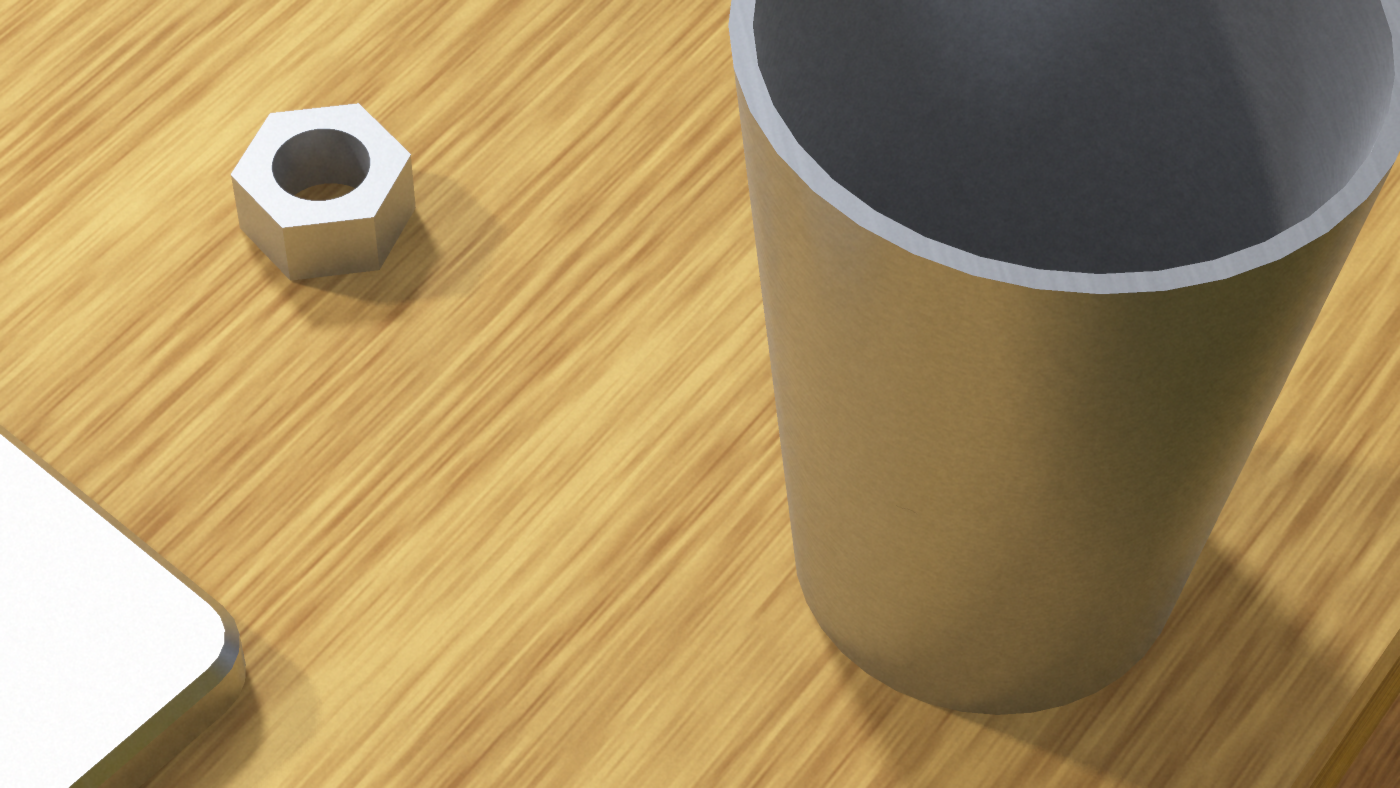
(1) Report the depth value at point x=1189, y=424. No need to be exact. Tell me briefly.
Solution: 14 inches or so.
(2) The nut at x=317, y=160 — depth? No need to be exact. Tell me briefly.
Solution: 19 inches.
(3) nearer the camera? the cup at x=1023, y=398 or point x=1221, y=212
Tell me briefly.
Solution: Should be the cup at x=1023, y=398.
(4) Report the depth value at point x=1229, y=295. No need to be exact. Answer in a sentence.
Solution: It's about 13 inches away.
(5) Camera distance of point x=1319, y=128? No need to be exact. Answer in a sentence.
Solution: It's about 15 inches away.
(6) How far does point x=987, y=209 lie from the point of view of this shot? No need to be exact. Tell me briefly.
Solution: 17 inches or so.
